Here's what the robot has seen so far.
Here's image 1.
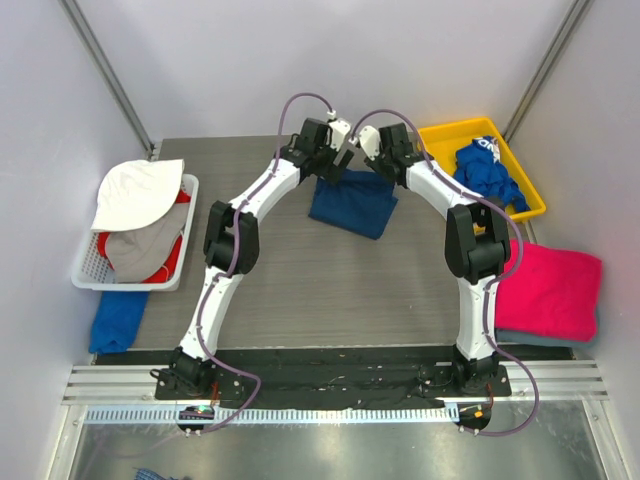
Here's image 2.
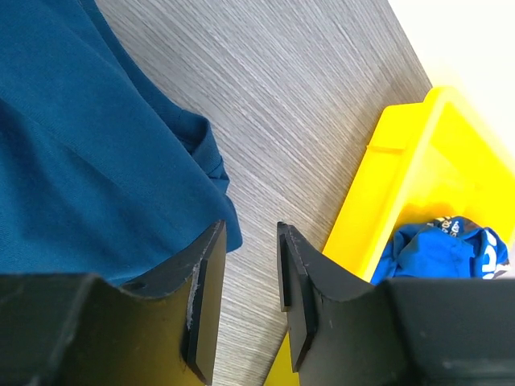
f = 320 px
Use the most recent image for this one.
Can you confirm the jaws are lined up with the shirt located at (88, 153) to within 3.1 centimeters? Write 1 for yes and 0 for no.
0
